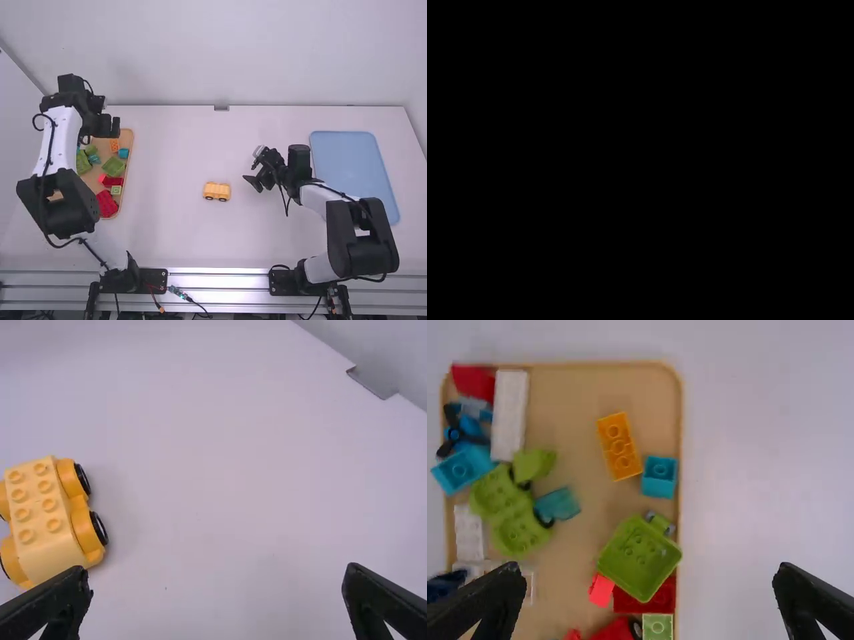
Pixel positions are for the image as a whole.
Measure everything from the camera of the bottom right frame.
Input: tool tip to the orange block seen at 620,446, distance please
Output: Approximately 0.188 meters.
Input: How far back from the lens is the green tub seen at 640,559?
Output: Approximately 0.258 meters.
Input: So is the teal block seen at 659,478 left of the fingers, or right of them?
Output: Right.
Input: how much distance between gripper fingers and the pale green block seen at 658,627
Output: Approximately 0.224 meters.
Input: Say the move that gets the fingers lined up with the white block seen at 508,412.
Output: Left by 0.148 meters, up by 0.018 meters.
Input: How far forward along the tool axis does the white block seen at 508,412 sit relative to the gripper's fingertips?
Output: Approximately 0.211 meters.
